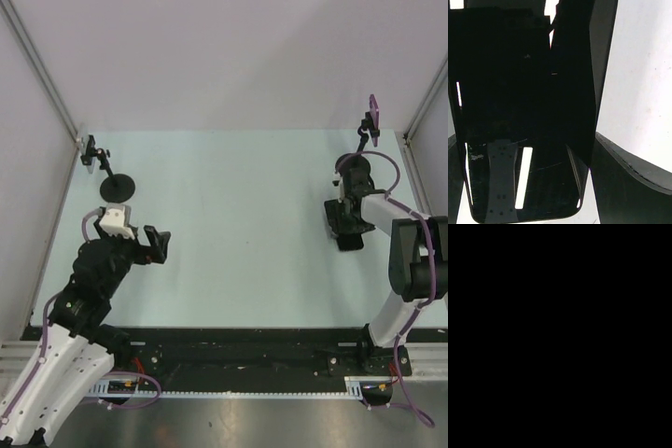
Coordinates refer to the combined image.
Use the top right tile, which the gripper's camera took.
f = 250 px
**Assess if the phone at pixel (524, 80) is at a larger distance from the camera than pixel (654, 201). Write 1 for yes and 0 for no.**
1

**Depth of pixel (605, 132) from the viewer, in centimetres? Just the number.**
17.5

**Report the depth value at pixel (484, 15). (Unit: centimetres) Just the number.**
9.5

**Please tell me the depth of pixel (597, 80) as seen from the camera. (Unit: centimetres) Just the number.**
12.4

